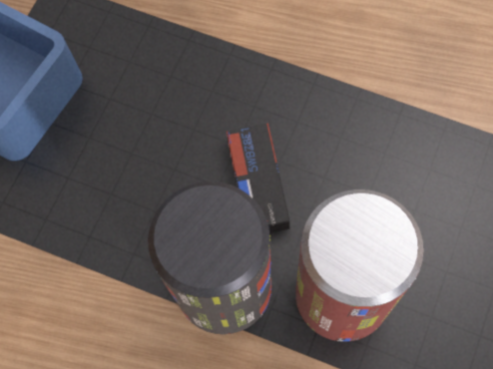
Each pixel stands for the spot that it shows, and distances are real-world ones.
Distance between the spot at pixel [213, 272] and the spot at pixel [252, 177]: 5.7 in
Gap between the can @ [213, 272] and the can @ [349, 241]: 0.7 in
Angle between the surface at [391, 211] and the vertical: 90 degrees
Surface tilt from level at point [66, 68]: 90 degrees
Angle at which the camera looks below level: 68 degrees
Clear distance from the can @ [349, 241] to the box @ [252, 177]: 1.1 in
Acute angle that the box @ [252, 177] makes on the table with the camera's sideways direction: 79 degrees
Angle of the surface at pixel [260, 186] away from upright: 90 degrees
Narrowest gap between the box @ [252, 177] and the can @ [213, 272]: 0.3 in
